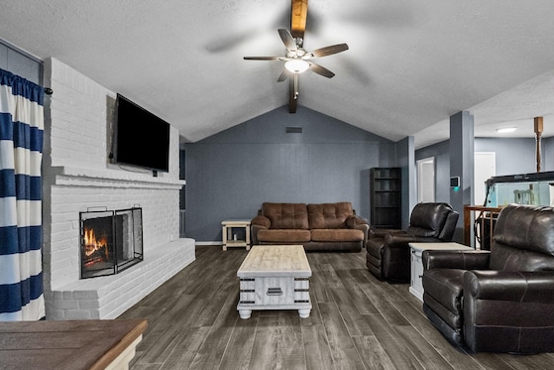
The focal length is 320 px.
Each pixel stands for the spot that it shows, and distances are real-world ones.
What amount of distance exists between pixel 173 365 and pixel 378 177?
19.0 ft

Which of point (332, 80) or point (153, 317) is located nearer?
point (153, 317)

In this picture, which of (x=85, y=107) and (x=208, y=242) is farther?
(x=208, y=242)

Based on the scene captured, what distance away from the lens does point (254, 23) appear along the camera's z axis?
3.49 m

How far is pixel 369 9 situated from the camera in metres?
3.07

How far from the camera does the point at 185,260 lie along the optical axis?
5.20 m

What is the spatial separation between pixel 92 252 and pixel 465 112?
16.8ft

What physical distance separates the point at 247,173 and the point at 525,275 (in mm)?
5703

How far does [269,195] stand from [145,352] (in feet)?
16.6

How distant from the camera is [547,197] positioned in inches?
143

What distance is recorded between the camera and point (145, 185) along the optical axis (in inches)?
176

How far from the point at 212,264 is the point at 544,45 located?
494cm

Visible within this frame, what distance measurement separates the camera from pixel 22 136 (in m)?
2.54

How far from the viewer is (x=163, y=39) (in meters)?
3.21

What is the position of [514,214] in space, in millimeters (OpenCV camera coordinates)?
(2046, 256, 2663)

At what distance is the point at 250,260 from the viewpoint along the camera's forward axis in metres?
3.40

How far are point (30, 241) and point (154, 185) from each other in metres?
2.23

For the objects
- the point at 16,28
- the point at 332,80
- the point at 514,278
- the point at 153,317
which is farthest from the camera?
the point at 332,80

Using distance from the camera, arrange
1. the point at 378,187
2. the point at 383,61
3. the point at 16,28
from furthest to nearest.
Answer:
the point at 378,187
the point at 383,61
the point at 16,28

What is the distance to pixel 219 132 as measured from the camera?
286 inches

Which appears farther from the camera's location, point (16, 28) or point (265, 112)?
point (265, 112)

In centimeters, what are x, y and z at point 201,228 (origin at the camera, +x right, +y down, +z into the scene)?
(-165, 97, 718)

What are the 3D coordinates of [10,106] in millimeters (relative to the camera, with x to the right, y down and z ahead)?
(-1940, -568, 2461)
